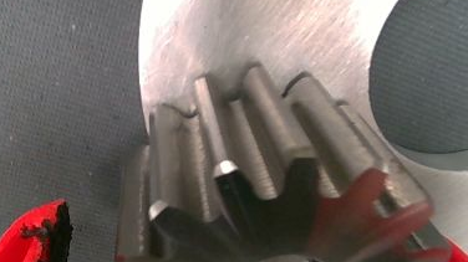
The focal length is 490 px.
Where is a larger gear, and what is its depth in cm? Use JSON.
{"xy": [278, 241], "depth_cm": 6.8}
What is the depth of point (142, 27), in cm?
8.6
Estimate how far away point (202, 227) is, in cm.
6.7
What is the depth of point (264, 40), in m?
0.089
